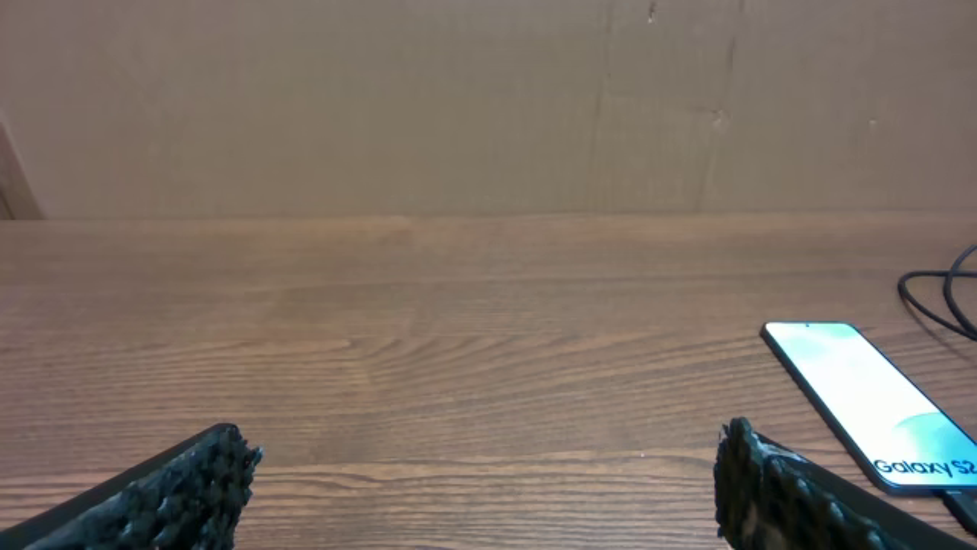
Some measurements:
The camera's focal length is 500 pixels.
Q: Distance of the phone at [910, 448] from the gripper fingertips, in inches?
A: 13.2
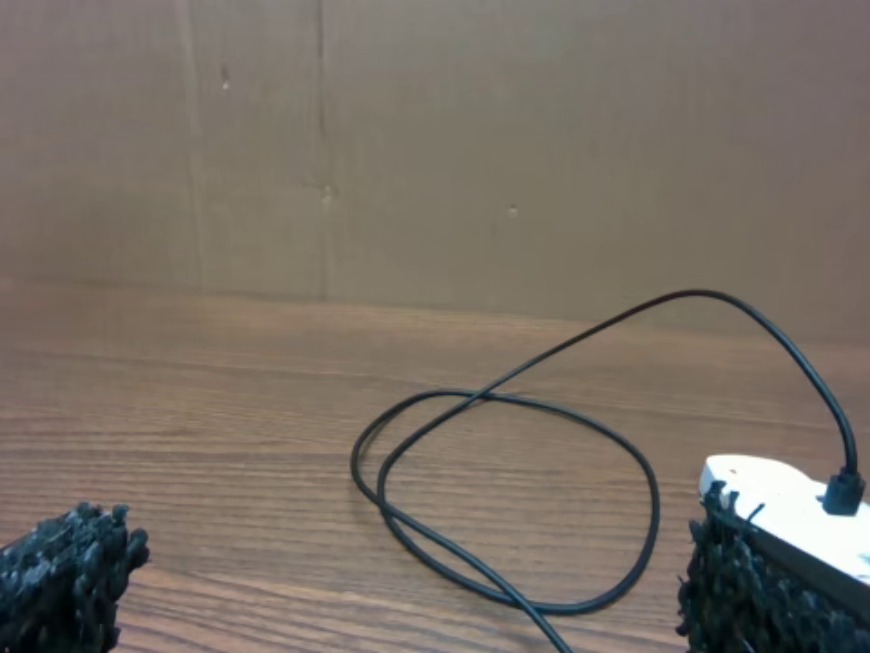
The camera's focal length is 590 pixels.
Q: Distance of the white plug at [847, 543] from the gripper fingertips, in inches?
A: 11.0
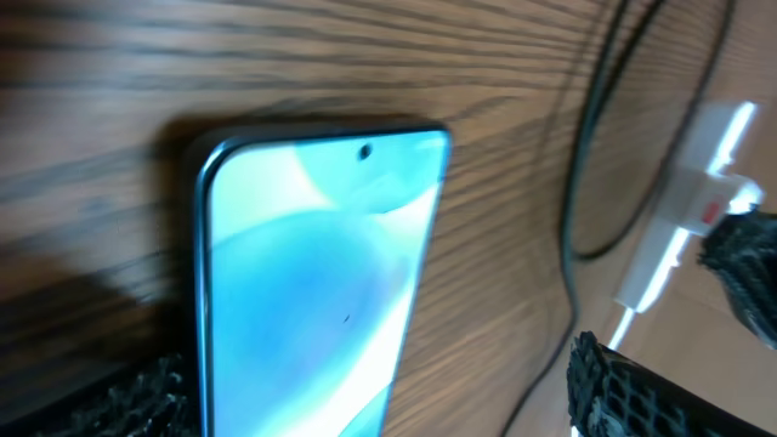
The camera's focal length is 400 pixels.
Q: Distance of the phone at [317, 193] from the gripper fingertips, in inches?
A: 1.7
